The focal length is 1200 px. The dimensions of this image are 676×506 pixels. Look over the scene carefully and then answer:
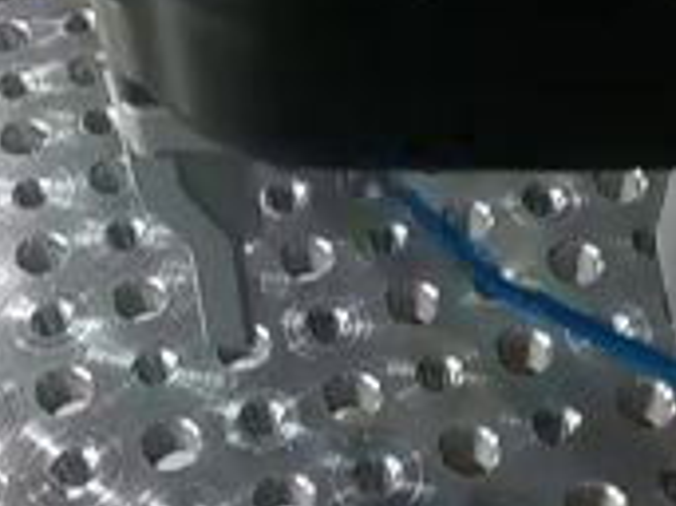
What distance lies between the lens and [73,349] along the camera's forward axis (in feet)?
0.634

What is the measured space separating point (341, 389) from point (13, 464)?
50 mm

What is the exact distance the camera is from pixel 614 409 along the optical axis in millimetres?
181

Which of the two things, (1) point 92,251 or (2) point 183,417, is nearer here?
(2) point 183,417

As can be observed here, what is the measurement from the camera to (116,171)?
8.53 inches

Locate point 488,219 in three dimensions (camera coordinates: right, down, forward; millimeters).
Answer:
(26, -6, 205)

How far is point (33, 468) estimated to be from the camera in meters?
0.180

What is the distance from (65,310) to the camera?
198 mm

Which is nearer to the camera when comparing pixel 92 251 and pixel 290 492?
pixel 290 492

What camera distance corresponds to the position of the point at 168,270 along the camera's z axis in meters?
0.202

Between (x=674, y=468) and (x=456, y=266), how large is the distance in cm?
4.8

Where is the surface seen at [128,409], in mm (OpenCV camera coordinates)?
(-32, 24, 186)

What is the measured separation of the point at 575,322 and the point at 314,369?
0.042 m

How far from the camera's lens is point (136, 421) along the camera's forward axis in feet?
0.606

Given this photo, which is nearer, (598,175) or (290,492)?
(290,492)

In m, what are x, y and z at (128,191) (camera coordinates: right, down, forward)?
(-0.037, -0.011, 0.213)

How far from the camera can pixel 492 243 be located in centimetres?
20.2

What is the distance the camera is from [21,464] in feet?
0.593

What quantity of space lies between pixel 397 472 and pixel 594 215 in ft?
0.194

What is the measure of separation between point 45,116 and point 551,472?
0.377 ft
